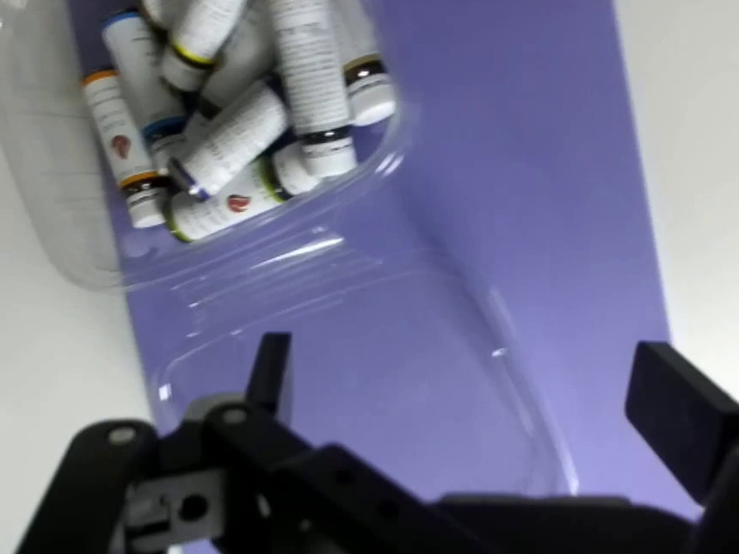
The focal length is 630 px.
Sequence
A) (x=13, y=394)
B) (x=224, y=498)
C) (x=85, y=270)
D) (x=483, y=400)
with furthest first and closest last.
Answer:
(x=13, y=394)
(x=85, y=270)
(x=483, y=400)
(x=224, y=498)

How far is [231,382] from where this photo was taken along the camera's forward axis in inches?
13.01

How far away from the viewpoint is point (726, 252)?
0.841 ft

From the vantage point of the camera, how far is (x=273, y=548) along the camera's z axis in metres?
0.097

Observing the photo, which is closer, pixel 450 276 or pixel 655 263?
pixel 655 263

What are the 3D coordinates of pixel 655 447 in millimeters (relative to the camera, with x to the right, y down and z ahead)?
(67, 40, 149)

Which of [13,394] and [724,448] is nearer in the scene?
[724,448]

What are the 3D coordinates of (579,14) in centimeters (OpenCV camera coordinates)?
(8.6, -10.8, 26.4)

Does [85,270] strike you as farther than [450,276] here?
Yes

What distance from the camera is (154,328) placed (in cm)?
34.2

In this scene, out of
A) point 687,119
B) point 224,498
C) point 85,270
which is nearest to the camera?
point 224,498

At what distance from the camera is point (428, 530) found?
0.079 meters

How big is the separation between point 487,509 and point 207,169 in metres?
0.219

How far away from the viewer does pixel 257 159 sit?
0.289 metres

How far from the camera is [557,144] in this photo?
27.1 centimetres

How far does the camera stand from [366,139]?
289 millimetres

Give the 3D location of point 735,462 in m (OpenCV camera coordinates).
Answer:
(0.056, 0.029, 0.099)

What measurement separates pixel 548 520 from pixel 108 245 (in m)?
0.307

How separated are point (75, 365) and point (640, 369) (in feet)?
1.039

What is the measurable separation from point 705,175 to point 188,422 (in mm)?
227

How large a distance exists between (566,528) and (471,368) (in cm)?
20.1

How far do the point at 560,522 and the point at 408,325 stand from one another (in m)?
0.206

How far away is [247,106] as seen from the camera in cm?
27.6
